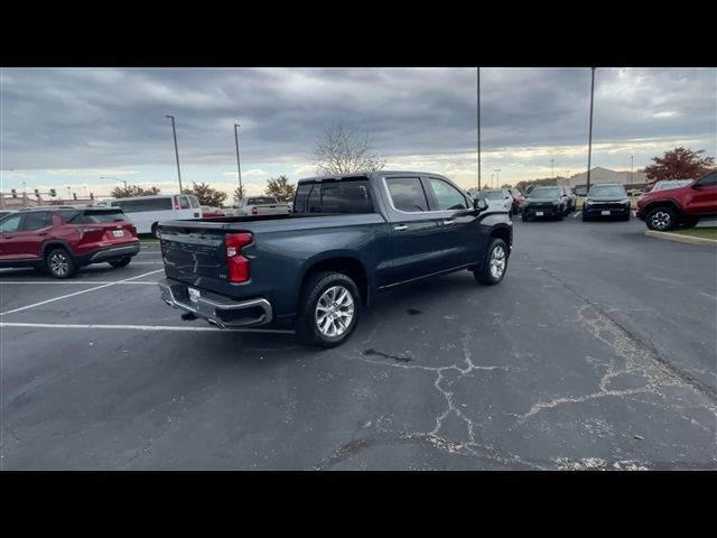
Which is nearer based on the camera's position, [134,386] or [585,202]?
[134,386]

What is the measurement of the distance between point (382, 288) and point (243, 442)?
8.61 feet

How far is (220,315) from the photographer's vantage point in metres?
3.59

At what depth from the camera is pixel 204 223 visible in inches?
156

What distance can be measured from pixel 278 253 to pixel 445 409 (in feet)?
6.79

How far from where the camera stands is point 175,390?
357cm

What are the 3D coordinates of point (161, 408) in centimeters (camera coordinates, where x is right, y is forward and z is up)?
(-167, 326, -118)

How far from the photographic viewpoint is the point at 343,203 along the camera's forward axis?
5.14m

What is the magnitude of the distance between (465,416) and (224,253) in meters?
2.50

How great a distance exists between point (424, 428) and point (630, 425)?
4.75 ft

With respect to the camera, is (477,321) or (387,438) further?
(477,321)

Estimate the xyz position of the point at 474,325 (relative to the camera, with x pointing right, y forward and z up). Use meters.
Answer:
(1.47, 4.86, -0.72)

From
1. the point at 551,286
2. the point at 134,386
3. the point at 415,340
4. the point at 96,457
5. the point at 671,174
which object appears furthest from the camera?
the point at 671,174

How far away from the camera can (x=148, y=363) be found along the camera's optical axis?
165 inches

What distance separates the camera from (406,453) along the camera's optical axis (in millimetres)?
2521

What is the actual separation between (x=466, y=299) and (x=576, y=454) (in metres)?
3.62

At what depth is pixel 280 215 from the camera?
543cm

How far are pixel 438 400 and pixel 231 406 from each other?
5.70 ft

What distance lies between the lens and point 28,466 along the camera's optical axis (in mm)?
2602

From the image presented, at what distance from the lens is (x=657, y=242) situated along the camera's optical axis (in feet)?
36.3

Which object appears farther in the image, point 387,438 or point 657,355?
point 657,355

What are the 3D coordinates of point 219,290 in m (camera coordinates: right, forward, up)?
(-1.35, 3.73, -0.21)

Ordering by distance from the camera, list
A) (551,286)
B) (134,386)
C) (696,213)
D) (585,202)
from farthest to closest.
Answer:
1. (585,202)
2. (696,213)
3. (551,286)
4. (134,386)
